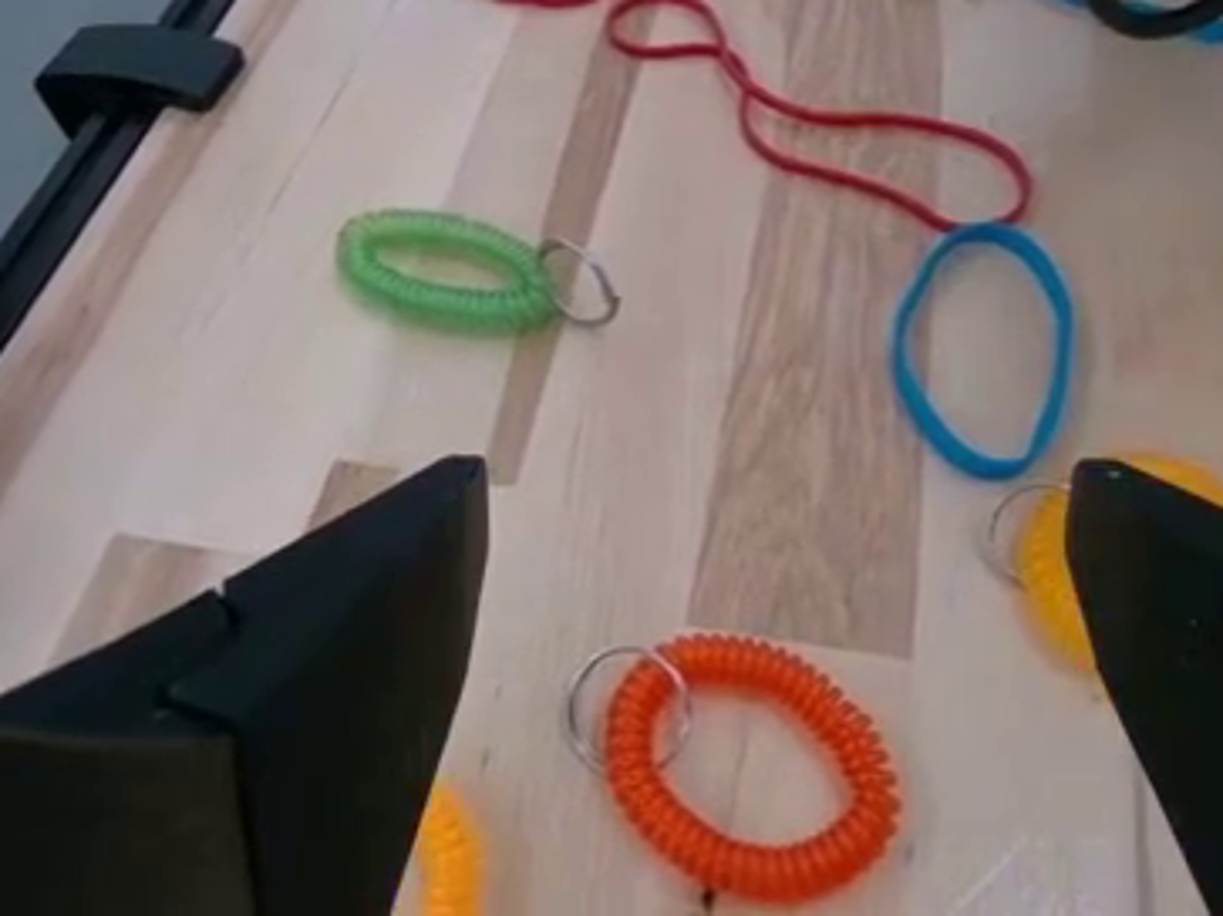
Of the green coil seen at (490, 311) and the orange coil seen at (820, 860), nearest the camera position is the orange coil.
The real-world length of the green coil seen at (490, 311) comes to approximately 6.1 centimeters.
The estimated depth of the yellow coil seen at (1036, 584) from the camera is 22.4 centimeters.
